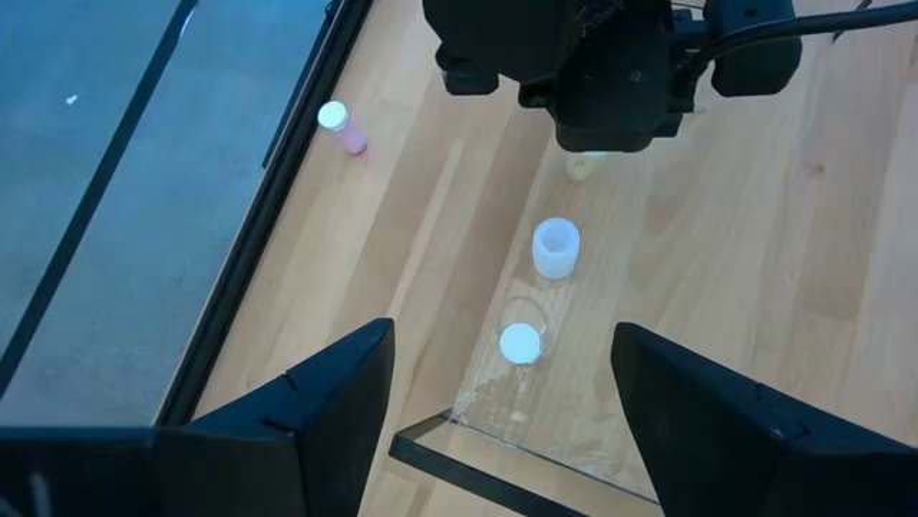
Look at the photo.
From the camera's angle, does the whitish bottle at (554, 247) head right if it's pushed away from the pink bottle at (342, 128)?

yes

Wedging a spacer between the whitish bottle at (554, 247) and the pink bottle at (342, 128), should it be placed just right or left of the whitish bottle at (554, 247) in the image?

left

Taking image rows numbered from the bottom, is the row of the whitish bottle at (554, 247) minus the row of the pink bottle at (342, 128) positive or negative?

negative

